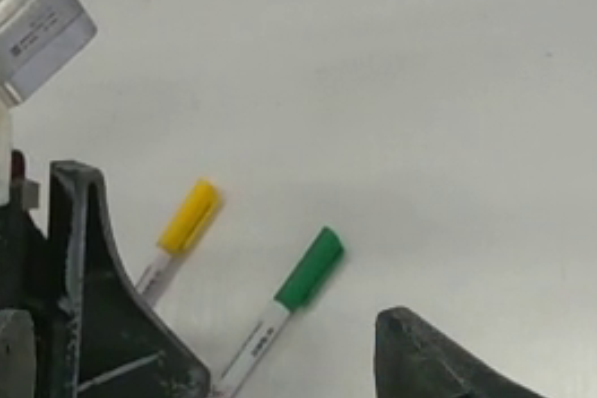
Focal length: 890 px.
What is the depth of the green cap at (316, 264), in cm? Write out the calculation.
True span ~ 4.0 cm
Edges: (286, 308), (337, 236)
Span in pixels = sqrt((337 - 286)**2 + (308 - 236)**2) = 88 px
Depth = focal length * true span / span in pixels = 890 * 4.0 / 88 = 40.5 cm
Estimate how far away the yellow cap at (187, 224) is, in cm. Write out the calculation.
True span ~ 3.9 cm
Edges: (170, 252), (213, 185)
Span in pixels = sqrt((213 - 170)**2 + (252 - 185)**2) = 80 px
Depth = focal length * true span / span in pixels = 890 * 3.9 / 80 = 43.4 cm
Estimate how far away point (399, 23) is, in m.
0.459
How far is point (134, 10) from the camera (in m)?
0.533
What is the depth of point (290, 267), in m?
0.412
